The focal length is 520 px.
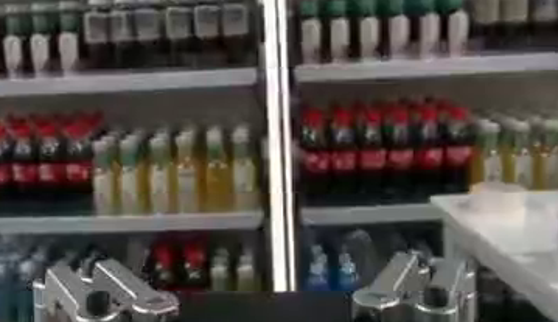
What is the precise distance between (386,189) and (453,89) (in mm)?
467

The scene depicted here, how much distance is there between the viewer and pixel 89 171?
4.250ft

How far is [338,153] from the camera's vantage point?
130.7 cm

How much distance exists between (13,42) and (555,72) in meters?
1.574

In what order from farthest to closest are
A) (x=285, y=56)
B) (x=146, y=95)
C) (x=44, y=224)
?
(x=146, y=95)
(x=44, y=224)
(x=285, y=56)

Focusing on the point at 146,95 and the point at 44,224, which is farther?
the point at 146,95

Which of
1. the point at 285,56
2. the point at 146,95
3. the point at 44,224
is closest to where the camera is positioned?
the point at 285,56

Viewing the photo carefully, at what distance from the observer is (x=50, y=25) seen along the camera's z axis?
4.181 ft

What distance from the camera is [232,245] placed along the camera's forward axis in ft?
4.857

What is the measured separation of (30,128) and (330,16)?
863 millimetres

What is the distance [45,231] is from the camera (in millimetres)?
1283

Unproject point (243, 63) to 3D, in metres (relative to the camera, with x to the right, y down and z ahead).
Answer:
(-0.095, -0.254, 1.323)

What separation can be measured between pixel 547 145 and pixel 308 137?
58.8 cm

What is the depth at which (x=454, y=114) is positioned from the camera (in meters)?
1.363

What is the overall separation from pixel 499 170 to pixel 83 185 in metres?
1.056

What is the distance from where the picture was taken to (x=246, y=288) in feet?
4.325

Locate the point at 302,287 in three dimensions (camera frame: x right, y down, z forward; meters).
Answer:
(0.054, 0.307, 1.284)

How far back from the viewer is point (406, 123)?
132.2 centimetres

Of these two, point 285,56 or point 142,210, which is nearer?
point 285,56

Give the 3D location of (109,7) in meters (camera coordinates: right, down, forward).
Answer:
(-0.438, -0.397, 1.282)

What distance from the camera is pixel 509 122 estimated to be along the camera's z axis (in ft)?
4.390

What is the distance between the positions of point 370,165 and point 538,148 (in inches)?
16.24

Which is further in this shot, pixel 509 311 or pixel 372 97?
pixel 372 97
